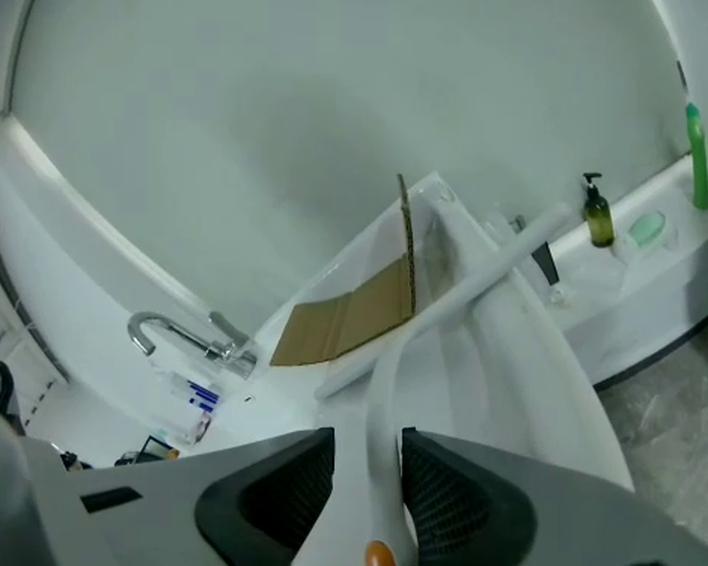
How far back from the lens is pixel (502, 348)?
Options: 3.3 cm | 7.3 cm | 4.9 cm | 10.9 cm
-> 10.9 cm
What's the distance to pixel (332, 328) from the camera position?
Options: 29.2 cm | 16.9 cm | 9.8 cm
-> 29.2 cm
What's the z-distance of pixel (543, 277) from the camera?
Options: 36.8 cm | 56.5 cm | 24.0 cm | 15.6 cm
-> 36.8 cm
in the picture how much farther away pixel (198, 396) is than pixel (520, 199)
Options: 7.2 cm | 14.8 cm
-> 14.8 cm
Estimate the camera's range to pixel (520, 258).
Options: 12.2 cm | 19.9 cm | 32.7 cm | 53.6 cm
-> 12.2 cm
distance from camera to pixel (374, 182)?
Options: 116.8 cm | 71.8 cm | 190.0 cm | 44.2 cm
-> 44.2 cm
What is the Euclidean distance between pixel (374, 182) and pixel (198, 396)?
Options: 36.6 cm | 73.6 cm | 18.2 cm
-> 73.6 cm
